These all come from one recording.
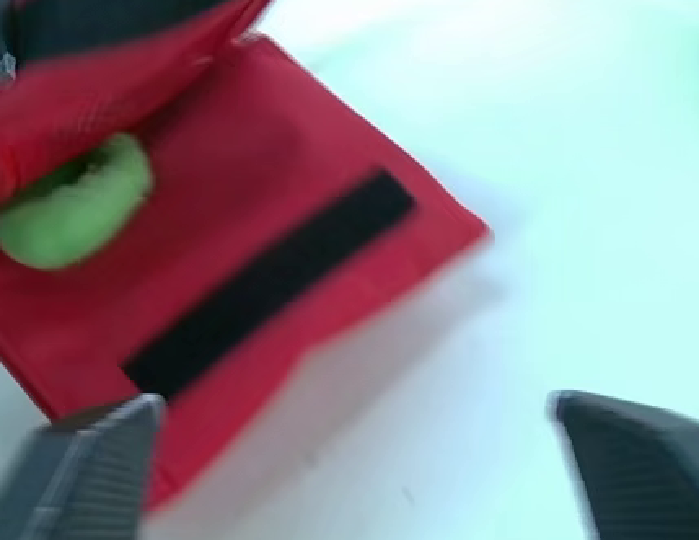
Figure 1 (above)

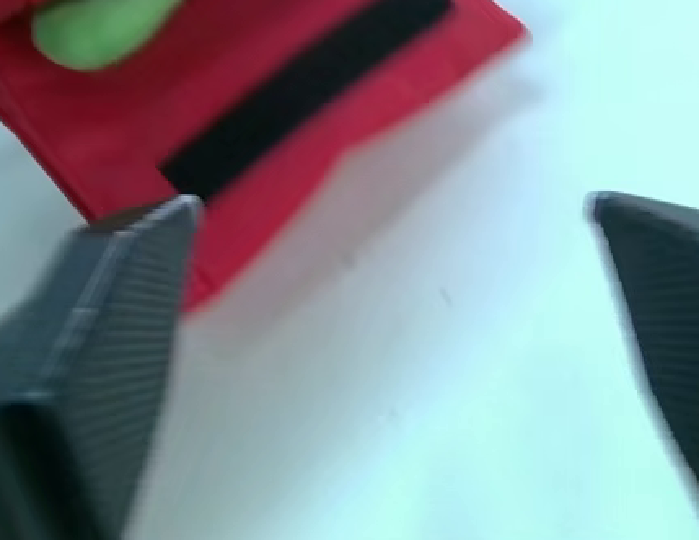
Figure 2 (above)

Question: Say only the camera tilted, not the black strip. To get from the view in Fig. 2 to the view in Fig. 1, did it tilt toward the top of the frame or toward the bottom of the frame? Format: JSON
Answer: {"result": "toward the top of the frame"}

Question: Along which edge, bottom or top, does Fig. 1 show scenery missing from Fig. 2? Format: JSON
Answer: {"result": "top"}

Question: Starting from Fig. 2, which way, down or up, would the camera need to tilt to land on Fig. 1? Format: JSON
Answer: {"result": "up"}

